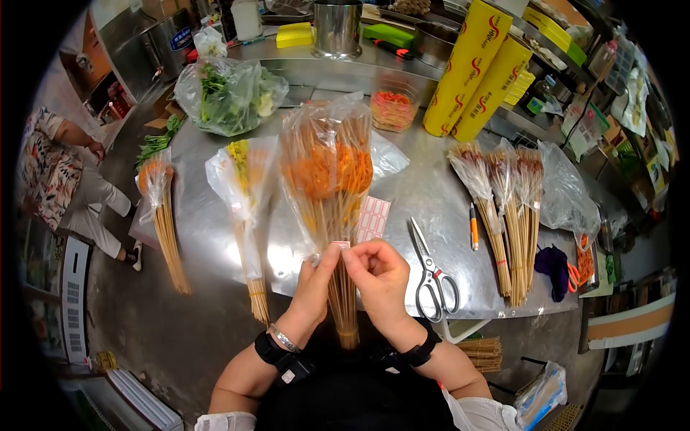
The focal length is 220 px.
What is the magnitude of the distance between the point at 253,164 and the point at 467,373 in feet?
1.823

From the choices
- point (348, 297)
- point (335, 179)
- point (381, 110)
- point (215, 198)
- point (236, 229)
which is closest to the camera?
point (335, 179)

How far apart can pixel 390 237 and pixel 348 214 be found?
0.215 metres

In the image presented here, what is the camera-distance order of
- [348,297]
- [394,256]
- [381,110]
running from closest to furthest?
[394,256] < [348,297] < [381,110]

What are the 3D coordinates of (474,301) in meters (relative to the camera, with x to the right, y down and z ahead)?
(0.277, 0.185, 0.404)

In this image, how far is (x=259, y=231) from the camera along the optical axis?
0.392 m

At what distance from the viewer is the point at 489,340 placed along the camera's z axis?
25.52 inches

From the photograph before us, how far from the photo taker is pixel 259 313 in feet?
1.108

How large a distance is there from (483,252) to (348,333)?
1.175 feet

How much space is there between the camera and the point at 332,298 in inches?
12.45

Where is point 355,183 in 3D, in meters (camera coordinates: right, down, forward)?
(0.007, -0.037, 0.238)

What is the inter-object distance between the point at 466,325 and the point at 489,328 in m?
0.510

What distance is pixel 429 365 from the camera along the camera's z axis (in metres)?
0.247

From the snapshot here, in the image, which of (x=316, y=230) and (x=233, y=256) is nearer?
(x=316, y=230)

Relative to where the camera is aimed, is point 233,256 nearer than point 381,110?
Yes

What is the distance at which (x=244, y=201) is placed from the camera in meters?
0.397

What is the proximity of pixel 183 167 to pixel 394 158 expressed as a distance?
57.9 centimetres

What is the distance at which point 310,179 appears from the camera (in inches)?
9.09

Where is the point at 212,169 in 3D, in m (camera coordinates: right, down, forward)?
(-0.313, -0.112, 0.423)

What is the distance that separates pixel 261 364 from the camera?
0.800ft

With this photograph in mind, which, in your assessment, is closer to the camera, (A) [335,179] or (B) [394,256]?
(A) [335,179]

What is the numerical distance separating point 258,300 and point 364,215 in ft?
0.889

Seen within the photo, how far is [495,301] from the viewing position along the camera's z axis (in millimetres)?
403
